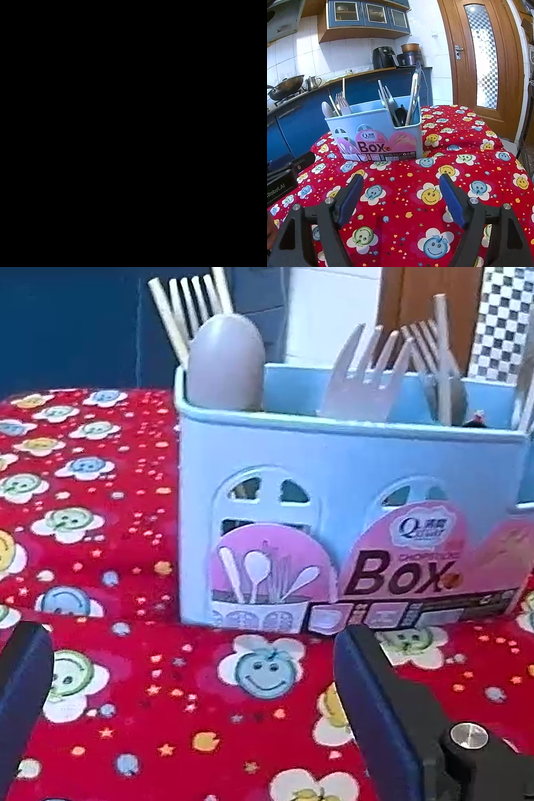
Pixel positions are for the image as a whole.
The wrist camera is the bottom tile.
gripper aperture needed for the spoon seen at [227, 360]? 27 mm.
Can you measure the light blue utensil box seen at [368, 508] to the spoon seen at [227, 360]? 81 mm.
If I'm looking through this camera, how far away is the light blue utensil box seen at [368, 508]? 201 mm.
